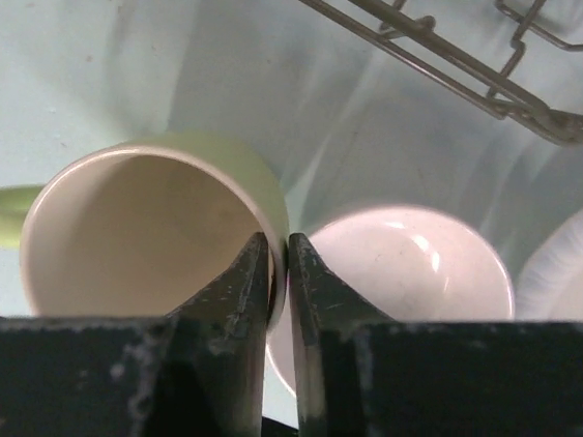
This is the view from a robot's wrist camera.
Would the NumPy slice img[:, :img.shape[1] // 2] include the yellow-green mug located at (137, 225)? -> yes
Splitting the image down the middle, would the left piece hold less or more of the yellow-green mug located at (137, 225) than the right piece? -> more
